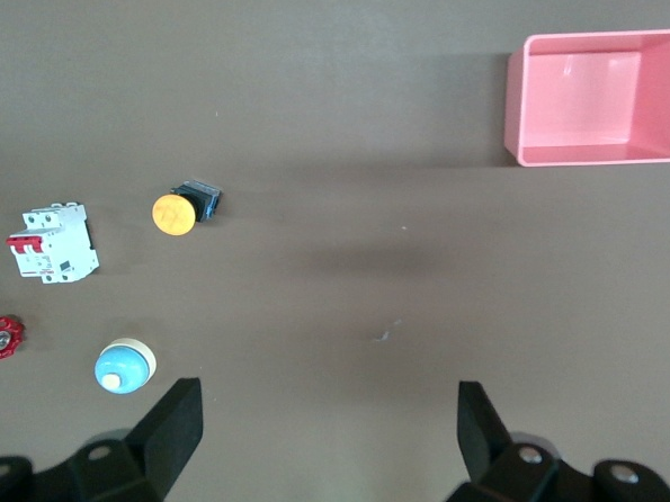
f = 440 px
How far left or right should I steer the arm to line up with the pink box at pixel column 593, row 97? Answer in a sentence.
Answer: Compared with the fingertips, the pink box sits off to the side by 246 mm to the right.
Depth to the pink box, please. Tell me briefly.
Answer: The pink box sits 435 mm from the camera.
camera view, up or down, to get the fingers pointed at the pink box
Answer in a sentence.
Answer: For the jaws to point directly at the pink box, the camera frame direction is up.
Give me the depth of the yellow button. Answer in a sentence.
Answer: The camera is separated from the yellow button by 399 mm.
